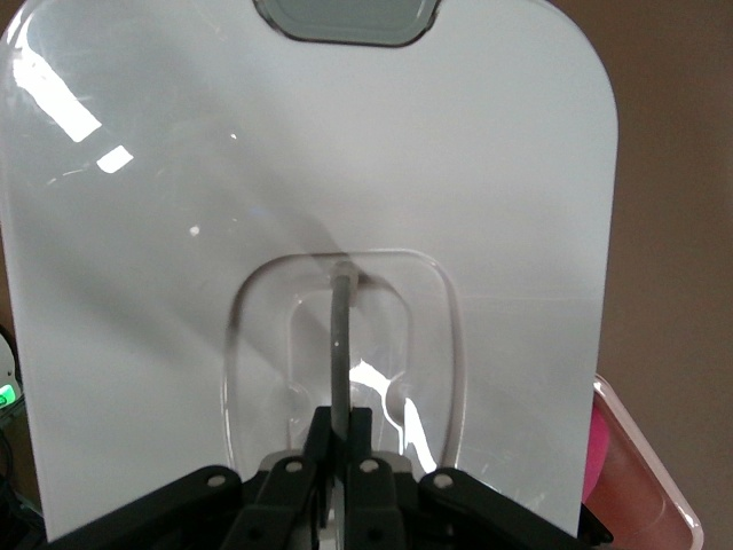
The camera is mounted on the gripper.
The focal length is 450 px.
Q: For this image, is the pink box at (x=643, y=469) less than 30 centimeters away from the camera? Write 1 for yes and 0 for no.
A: 0
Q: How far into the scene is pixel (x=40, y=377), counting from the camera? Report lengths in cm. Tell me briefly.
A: Pixel (x=40, y=377) is at a depth of 16.0 centimeters.
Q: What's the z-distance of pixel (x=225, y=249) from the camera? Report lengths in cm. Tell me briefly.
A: The range from the camera to pixel (x=225, y=249) is 16.3 centimeters.
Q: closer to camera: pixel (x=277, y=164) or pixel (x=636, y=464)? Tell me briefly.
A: Measured from the camera, the closer of pixel (x=277, y=164) and pixel (x=636, y=464) is pixel (x=277, y=164).
